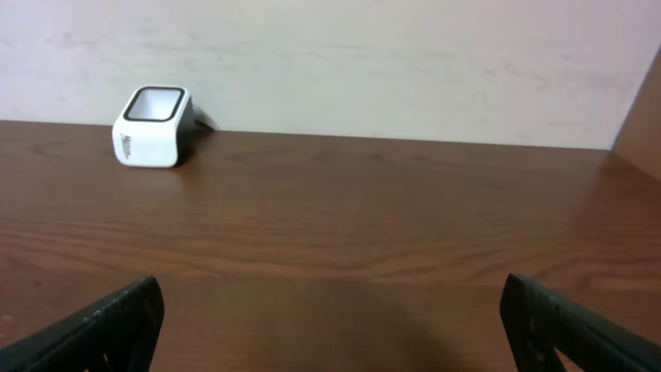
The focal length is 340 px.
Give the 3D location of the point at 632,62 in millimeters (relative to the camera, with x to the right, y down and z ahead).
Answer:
(518, -207, 564)

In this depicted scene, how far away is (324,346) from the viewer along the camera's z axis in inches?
10.19

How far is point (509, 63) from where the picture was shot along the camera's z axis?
56.2 centimetres

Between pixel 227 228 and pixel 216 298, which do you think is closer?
pixel 216 298

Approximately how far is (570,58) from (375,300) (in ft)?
1.800

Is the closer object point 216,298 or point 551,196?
point 216,298

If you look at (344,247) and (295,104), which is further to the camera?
(295,104)

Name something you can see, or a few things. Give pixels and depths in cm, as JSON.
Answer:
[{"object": "pale wall", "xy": [360, 52], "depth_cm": 55.0}]

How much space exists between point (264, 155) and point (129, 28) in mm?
295

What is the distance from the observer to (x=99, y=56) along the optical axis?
1.801 ft

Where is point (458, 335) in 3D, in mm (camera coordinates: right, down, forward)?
(107, 123, 273)

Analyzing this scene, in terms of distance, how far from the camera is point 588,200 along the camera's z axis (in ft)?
1.541

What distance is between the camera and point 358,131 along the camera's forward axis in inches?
24.32

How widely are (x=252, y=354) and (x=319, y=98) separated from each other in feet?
1.442

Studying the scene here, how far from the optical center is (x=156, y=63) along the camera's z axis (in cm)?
55.6

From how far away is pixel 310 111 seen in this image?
59.8cm

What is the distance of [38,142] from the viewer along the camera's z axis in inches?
21.10

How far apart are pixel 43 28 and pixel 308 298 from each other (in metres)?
0.602
